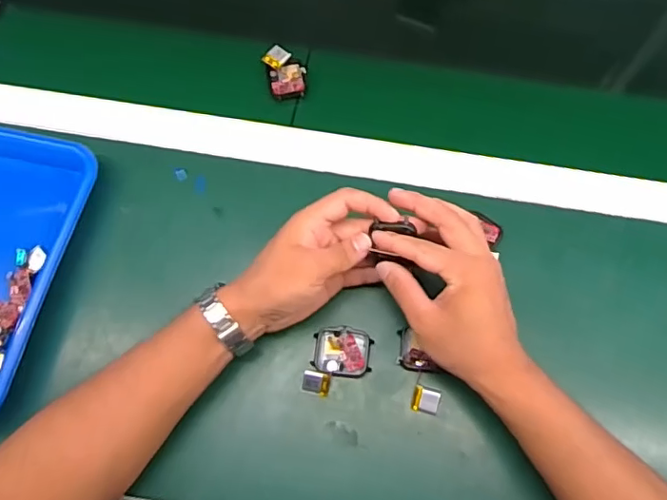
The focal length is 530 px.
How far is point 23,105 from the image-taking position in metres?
0.630

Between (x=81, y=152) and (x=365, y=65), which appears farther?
(x=365, y=65)

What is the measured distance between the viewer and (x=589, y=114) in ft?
1.837

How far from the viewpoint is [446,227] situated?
39.4 centimetres

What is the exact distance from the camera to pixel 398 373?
43.4 centimetres

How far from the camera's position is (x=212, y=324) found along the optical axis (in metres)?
0.394

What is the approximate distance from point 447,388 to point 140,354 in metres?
0.239

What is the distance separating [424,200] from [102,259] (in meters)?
0.279

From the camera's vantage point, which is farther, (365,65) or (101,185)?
(365,65)

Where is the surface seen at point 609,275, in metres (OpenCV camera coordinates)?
(0.238, 0.022, 0.449)

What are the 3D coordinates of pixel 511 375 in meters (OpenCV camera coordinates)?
(0.122, 0.086, 0.360)

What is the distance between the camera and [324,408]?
42.5cm

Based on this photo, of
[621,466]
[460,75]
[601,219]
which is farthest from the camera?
[460,75]

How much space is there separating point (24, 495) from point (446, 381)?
30.6 cm

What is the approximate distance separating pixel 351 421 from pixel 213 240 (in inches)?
7.86

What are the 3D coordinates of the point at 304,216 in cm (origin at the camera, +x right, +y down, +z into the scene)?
(-2.2, -2.5, 40.4)

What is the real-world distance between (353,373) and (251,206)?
0.585ft

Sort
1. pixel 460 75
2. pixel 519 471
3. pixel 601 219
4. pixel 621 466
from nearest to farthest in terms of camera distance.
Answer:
pixel 621 466
pixel 519 471
pixel 601 219
pixel 460 75

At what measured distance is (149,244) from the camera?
481mm

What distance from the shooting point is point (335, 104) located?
635 millimetres

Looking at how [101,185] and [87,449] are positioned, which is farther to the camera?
[101,185]

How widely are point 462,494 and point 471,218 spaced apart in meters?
0.210

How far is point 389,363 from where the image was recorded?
437 mm
